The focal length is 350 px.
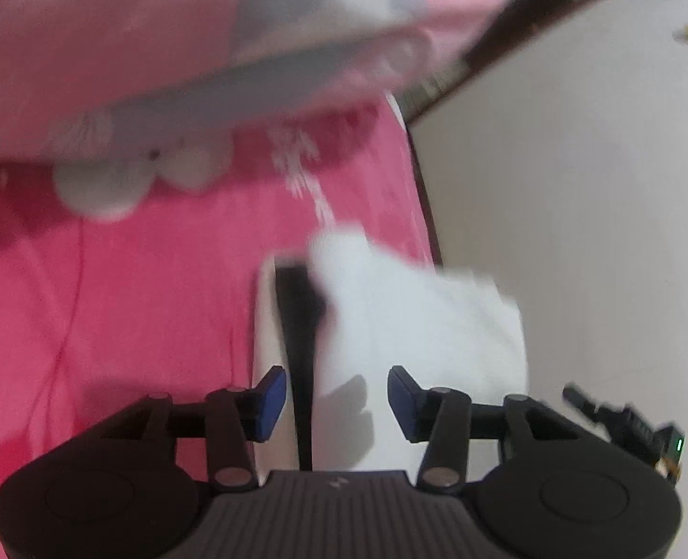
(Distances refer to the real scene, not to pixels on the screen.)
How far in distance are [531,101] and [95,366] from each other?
4.870ft

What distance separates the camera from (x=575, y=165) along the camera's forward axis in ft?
3.094

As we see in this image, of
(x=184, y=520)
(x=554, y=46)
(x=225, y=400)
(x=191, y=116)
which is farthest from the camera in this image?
(x=554, y=46)

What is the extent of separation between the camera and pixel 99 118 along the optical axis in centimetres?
14.6

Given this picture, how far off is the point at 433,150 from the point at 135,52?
5.030 ft

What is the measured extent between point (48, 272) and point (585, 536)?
0.921ft

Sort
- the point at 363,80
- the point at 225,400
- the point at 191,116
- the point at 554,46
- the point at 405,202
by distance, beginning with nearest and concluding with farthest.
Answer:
the point at 225,400 < the point at 191,116 < the point at 363,80 < the point at 405,202 < the point at 554,46

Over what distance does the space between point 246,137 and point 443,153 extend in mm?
1289

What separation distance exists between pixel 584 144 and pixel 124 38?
1269mm

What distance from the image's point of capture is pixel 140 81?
0.131 m

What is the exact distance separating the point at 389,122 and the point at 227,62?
1.472 feet

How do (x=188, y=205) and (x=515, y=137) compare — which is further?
(x=515, y=137)

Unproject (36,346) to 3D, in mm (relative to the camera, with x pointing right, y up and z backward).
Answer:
(-195, -41, -157)

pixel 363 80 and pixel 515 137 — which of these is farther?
pixel 515 137

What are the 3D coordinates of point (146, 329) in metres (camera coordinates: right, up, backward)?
(-0.136, -0.033, -0.214)

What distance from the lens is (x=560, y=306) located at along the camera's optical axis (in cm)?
93.5

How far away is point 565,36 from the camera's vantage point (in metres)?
0.972

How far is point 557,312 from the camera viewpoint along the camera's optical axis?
939mm

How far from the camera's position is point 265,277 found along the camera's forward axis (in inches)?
10.90

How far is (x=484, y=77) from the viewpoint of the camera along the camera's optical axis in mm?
1293

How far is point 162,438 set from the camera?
6.7 cm

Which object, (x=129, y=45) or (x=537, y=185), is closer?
(x=129, y=45)

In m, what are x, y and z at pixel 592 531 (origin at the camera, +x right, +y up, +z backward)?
(0.041, -0.040, -0.035)
